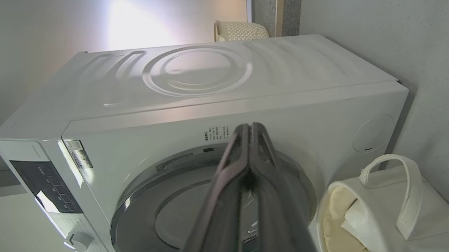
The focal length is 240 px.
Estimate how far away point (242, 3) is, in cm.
136.9
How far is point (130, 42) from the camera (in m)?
1.289
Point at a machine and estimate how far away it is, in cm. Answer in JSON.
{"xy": [281, 82], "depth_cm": 56.2}
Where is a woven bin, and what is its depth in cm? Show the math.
Location: (237, 30)
Edge pixels: (214, 31), (268, 31)
Size in the image = 268 - 214 = 54 px
Physical size ≈ 26.7 cm
Depth = focal length · physical size / size in the image = 240 · 26.7 / 54 = 118.7 cm
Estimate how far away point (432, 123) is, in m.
0.529
